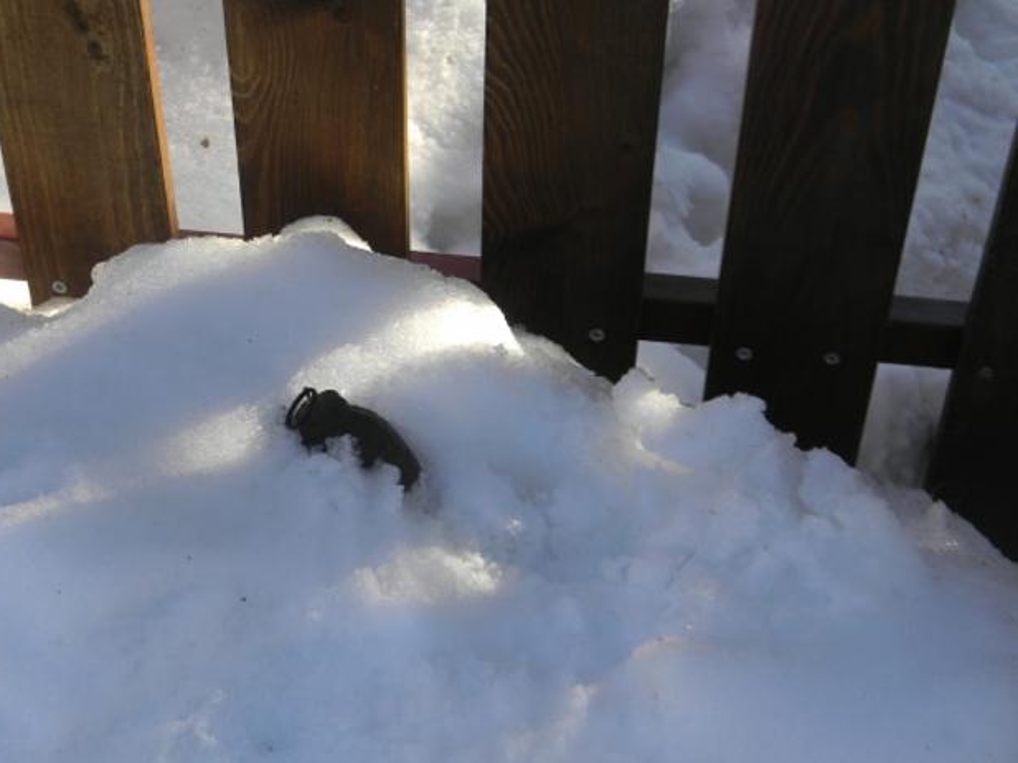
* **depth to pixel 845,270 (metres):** 1.3
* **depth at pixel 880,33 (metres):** 1.2
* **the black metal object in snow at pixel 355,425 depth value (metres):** 1.2
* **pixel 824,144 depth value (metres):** 1.2
